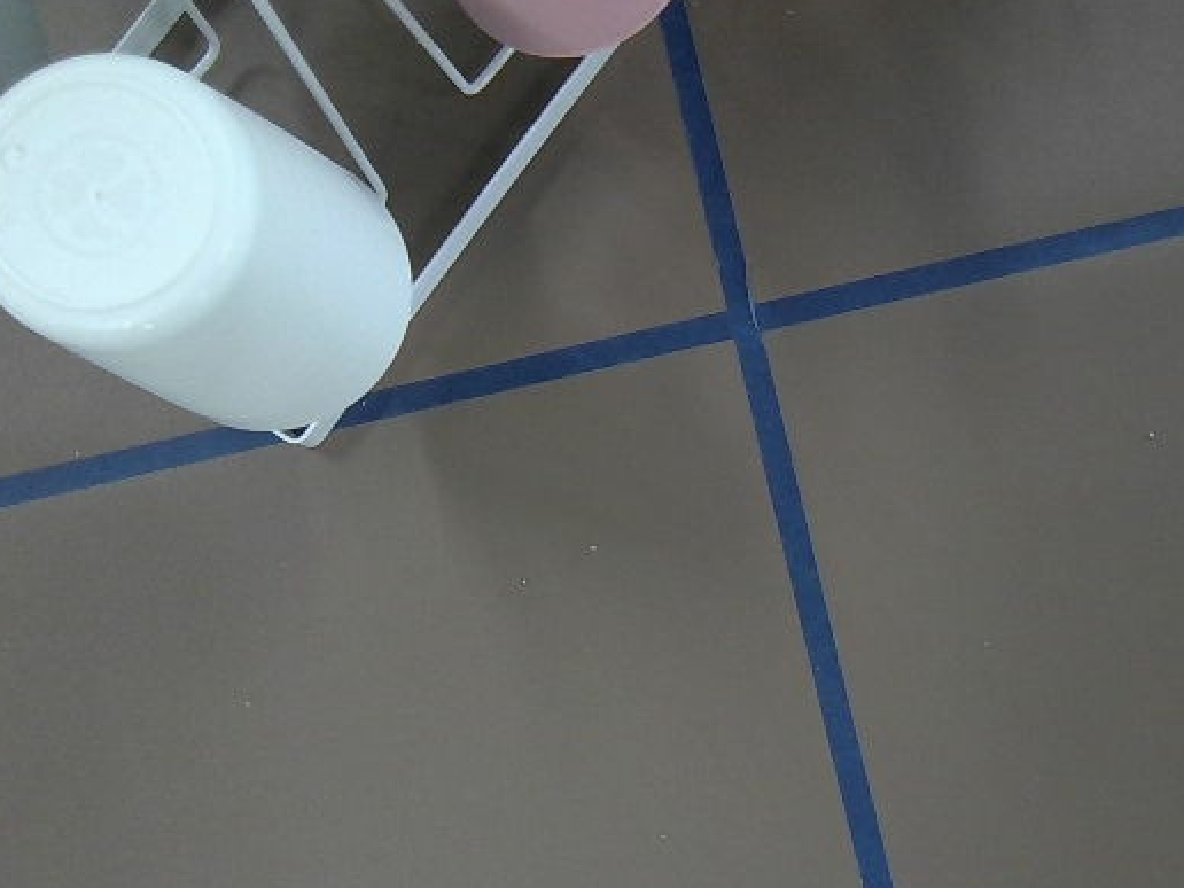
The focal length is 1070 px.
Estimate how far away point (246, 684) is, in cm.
35.7
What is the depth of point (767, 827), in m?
0.36
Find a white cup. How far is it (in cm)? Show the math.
Pixel: (161, 230)
Edge pixels: (115, 373), (254, 112)
Size in the image = √((254 - 115)² + (373 - 112)²) = 296 px
Physical size ≈ 6.0 cm
Distance from the camera = focal length · physical size / size in the image = 1070 · 6.0 / 296 = 21.7 cm
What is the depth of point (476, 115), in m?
0.36
